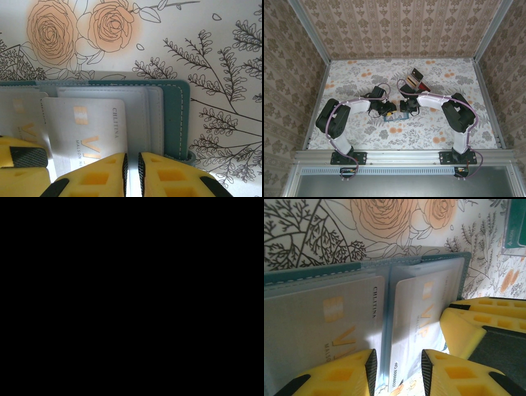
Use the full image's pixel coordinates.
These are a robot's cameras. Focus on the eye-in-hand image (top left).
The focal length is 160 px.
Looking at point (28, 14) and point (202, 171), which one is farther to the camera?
point (28, 14)

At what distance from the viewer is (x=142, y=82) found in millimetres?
89

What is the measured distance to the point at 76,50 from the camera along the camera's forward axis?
0.321ft

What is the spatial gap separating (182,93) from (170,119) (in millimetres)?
15

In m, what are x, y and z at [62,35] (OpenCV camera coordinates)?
(-0.044, -0.039, 0.098)

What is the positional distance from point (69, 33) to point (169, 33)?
59 millimetres

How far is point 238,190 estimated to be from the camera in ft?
0.293

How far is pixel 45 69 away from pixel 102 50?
0.046 metres

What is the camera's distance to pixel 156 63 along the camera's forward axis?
8.5cm

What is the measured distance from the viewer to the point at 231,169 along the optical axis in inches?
3.44

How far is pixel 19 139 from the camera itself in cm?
12.2

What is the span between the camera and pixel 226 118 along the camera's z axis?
81 millimetres

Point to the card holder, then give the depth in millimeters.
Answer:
(171, 110), 84 millimeters

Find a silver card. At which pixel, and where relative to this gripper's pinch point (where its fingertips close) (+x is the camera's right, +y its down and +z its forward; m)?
(90, 123), offset (-0.025, -0.021, 0.000)

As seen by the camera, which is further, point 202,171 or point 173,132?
point 173,132

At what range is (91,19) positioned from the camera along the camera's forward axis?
0.090 metres

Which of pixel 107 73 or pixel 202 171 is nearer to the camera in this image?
pixel 202 171

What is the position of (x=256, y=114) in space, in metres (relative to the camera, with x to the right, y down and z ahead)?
(0.060, 0.008, 0.077)

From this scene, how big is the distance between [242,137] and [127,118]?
0.198ft
